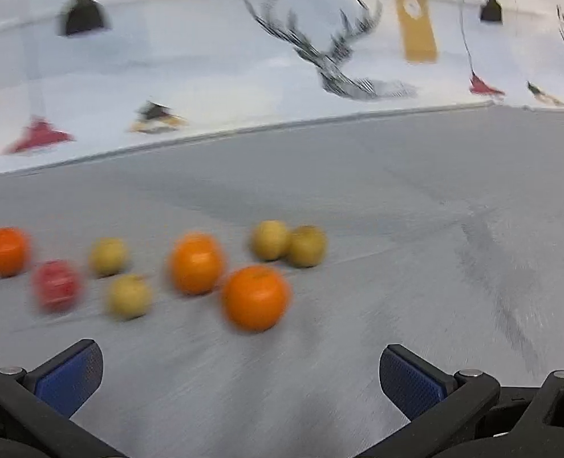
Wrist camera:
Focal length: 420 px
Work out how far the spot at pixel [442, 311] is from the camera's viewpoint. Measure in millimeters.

242

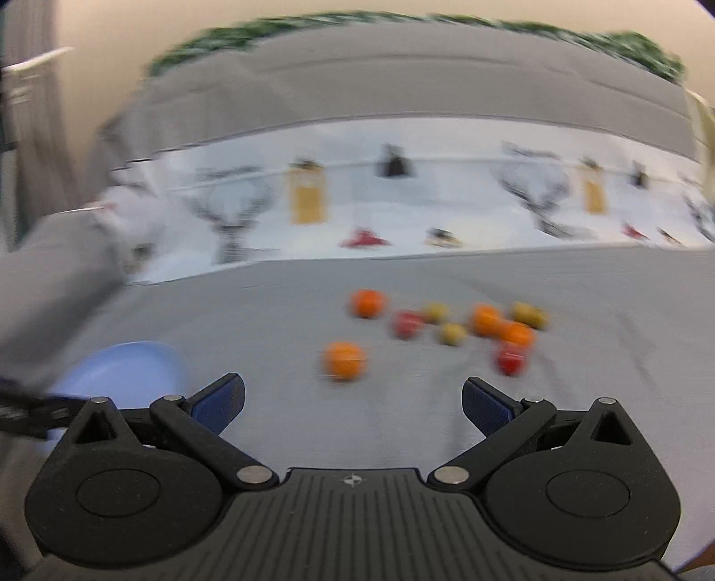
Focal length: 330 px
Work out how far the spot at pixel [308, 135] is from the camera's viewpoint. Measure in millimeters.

574

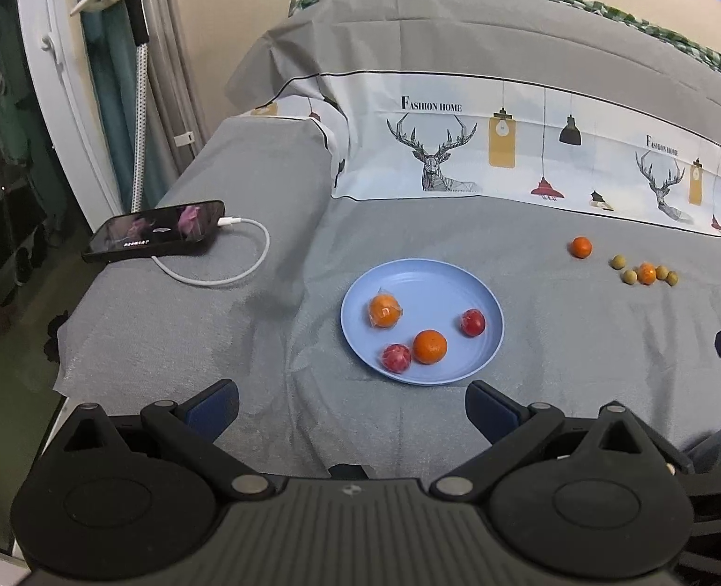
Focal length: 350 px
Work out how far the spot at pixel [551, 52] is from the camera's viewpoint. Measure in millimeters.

532

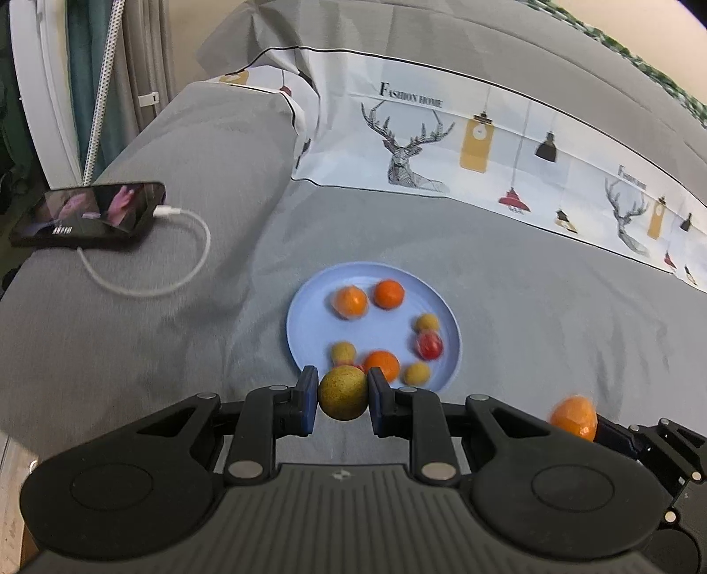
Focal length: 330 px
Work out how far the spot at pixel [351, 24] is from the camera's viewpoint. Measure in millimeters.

474

